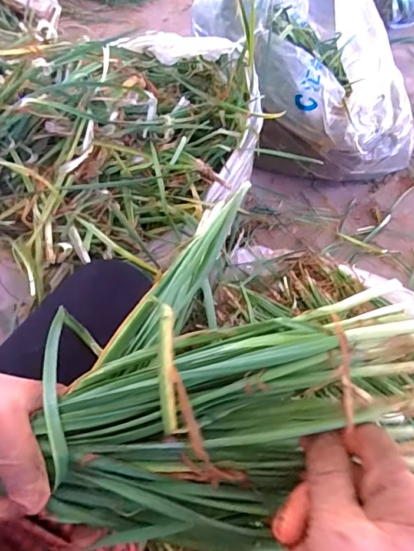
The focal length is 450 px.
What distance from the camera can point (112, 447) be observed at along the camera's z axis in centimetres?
28.7

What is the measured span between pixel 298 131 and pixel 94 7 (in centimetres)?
126.4

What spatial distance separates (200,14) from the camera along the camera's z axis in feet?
3.217

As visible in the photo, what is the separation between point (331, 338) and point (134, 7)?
1948mm

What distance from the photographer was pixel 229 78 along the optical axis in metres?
0.693

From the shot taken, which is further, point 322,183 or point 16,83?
point 322,183

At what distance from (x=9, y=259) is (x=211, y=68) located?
45.8 centimetres

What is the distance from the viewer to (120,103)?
2.086ft

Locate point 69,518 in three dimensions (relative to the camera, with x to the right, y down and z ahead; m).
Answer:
(-0.087, 0.154, 0.296)

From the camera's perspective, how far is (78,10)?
174.4 centimetres

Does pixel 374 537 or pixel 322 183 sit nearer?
pixel 374 537

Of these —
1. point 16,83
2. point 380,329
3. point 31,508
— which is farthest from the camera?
point 16,83

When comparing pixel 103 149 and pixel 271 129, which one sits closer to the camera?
pixel 103 149

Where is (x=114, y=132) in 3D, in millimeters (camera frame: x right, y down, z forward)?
(-130, -202, 626)

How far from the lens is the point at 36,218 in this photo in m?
0.562

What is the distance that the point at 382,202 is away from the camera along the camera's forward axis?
1.174m

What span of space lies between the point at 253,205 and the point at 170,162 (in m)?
0.520

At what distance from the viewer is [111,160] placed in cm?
62.1

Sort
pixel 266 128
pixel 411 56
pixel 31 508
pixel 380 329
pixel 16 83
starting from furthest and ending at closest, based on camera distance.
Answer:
pixel 411 56 > pixel 266 128 > pixel 16 83 > pixel 31 508 > pixel 380 329

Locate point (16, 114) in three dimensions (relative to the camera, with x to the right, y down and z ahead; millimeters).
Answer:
(-239, -203, 563)

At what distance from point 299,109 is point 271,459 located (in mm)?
831

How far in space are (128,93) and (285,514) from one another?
0.576 meters

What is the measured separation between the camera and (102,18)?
1750 millimetres
